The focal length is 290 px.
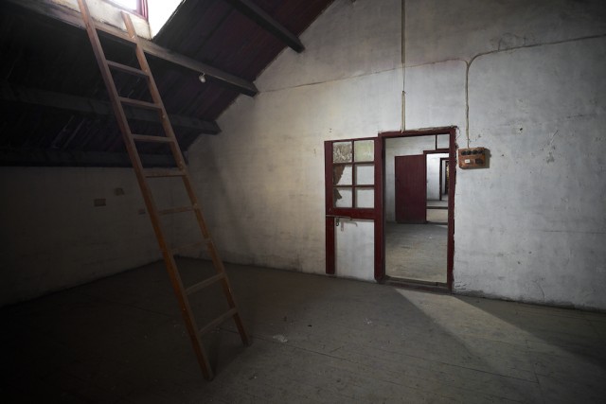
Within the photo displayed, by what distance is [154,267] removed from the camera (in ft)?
17.3

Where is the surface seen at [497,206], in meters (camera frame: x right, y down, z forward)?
(2.34, 0.06, 3.52)

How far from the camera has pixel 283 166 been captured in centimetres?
474

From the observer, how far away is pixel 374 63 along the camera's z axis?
3.97m

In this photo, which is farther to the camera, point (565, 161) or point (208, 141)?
point (208, 141)

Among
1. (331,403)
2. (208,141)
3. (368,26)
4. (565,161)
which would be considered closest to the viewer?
(331,403)

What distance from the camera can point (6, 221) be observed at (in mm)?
3729

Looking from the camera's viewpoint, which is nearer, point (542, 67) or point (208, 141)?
point (542, 67)

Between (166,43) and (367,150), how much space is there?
9.30ft

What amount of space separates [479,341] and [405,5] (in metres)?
3.97

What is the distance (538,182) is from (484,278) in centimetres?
129

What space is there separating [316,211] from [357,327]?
1.94 metres

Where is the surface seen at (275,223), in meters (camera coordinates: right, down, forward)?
(-0.47, 0.36, 4.90)

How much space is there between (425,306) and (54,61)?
4836mm

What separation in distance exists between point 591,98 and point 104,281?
6790 mm

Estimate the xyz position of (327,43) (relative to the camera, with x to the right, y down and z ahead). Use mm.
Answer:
(351, -2299, 4258)

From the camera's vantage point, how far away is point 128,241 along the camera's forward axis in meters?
5.13

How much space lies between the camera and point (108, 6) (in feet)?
9.48

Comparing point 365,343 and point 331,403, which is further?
point 365,343

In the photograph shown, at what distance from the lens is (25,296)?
391 cm

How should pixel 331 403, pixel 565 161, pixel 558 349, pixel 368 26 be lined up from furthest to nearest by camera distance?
pixel 368 26
pixel 565 161
pixel 558 349
pixel 331 403

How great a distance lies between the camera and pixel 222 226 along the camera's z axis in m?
5.43

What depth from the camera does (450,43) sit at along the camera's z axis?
11.7 feet
